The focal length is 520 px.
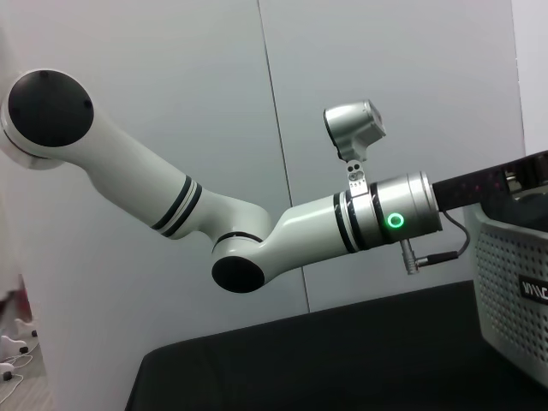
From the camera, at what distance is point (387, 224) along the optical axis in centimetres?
46.0

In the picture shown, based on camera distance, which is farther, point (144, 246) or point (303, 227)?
point (144, 246)

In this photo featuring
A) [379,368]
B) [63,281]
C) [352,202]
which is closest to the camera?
[352,202]

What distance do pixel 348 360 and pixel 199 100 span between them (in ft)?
1.38

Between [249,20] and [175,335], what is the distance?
1.595 feet

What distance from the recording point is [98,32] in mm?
737

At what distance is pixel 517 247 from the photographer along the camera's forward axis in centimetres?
50.9

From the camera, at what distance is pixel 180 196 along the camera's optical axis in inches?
19.23

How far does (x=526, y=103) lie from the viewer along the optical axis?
0.85 meters

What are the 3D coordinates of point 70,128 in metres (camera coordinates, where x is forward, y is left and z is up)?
(0.428, 0.171, 0.064)

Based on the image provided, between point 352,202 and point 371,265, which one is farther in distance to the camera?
point 371,265

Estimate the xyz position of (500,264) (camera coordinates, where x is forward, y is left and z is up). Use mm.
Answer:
(548, -231, -60)

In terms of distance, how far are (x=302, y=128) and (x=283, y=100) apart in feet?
0.17

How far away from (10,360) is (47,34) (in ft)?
10.47

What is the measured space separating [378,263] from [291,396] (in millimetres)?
315

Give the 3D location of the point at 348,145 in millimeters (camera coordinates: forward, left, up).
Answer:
(482, -64, 57)

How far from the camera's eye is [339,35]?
0.79m

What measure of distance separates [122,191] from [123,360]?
420 millimetres

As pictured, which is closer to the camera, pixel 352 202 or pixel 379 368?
pixel 352 202

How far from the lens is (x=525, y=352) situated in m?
0.52

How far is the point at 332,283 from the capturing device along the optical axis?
0.83m

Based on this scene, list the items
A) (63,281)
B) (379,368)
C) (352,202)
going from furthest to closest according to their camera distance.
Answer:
(63,281)
(379,368)
(352,202)

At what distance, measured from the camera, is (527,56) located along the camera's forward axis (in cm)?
83.7
